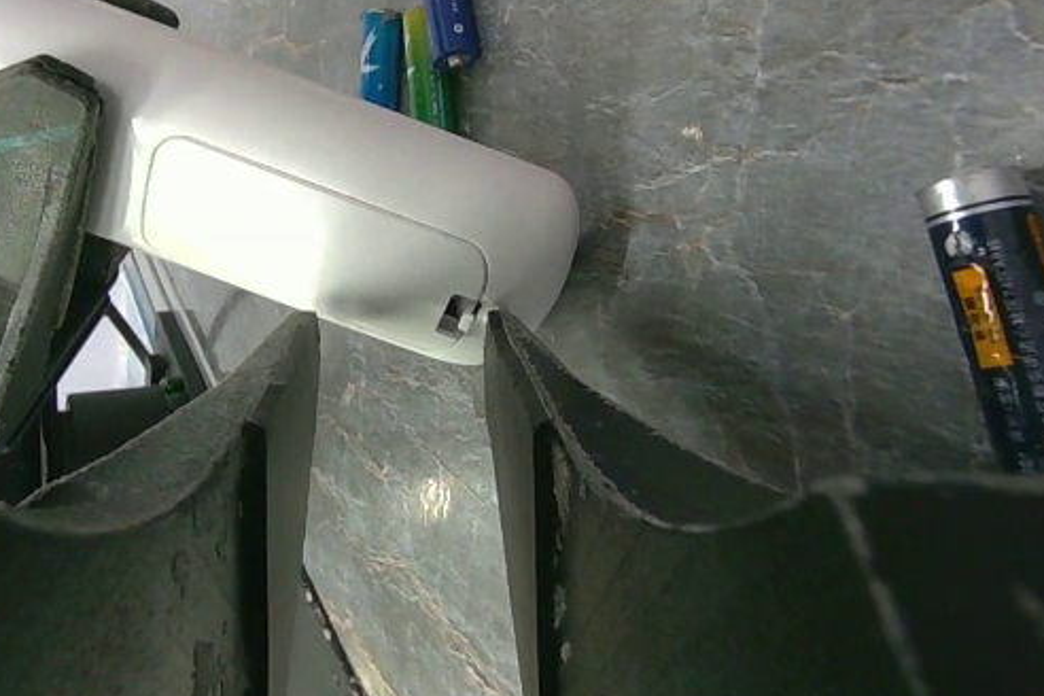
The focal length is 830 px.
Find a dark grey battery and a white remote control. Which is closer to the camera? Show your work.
Dark grey battery: at (1011, 304), depth ≈ 8.1 cm
White remote control: at (302, 196), depth ≈ 13.9 cm
Compare the depths: 8.1 < 13.9
Closer to the camera: dark grey battery
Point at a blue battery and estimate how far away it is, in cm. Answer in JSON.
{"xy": [383, 28], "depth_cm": 21.6}
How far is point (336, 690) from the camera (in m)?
0.275
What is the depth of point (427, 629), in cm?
21.5
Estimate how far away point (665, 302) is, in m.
0.136
